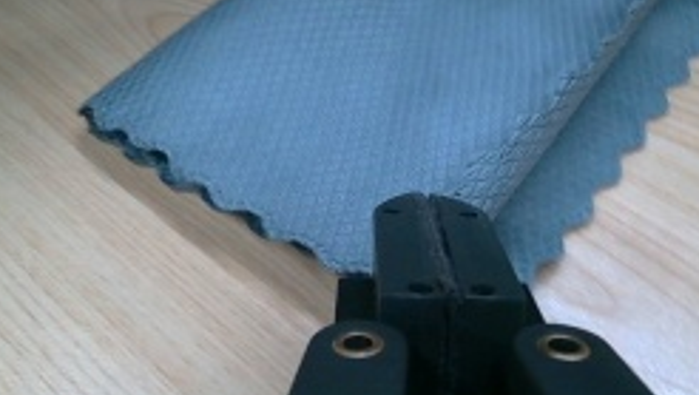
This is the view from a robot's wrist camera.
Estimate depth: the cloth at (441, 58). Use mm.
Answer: 135
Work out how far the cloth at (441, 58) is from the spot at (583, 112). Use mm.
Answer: 32
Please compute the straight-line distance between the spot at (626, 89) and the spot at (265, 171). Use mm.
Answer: 80
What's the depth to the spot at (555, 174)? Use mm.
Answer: 117
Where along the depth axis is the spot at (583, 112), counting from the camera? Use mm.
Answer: 128
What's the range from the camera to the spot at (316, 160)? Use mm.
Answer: 118
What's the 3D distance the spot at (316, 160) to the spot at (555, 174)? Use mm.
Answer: 46
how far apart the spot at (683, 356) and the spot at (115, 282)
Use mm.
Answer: 118
